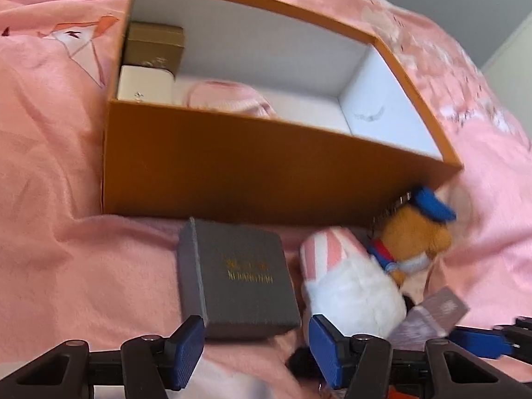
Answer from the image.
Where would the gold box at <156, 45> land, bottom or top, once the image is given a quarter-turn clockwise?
top
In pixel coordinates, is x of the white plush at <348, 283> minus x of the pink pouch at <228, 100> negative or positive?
positive
